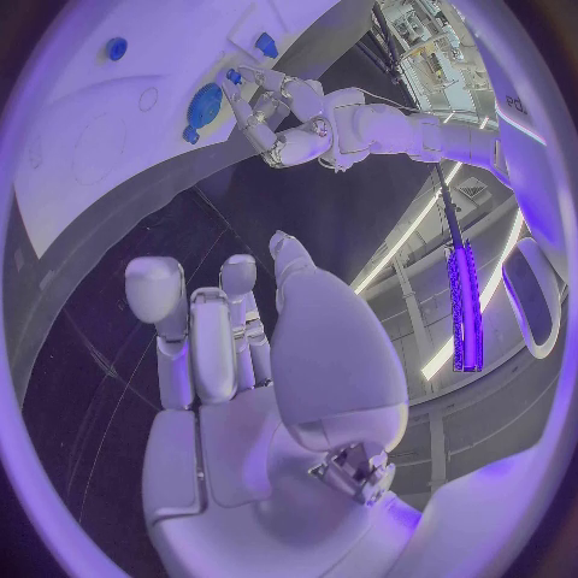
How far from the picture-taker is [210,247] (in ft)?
2.644

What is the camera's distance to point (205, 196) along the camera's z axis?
763 mm

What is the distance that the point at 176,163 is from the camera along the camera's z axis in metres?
0.218

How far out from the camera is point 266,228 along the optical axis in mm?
910

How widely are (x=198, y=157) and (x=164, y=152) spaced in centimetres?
11.5

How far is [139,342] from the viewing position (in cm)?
54.5

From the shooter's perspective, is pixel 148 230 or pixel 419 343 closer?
pixel 148 230

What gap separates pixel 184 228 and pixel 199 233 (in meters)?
0.087

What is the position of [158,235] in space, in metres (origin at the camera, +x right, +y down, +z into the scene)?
(-0.523, -0.178, 0.548)

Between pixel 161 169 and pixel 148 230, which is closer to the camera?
pixel 161 169

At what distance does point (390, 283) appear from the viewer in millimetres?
2594

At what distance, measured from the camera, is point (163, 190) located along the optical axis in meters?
0.234

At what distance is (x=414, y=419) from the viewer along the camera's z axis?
132.1cm

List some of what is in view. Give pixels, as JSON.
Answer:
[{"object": "lit strip", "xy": [463, 295]}]

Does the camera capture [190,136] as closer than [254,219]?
Yes

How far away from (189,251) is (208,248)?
0.374 feet

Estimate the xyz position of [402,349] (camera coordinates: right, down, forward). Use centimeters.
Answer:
(180.6, 74.3, 201.3)

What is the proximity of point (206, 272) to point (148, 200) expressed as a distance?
594mm
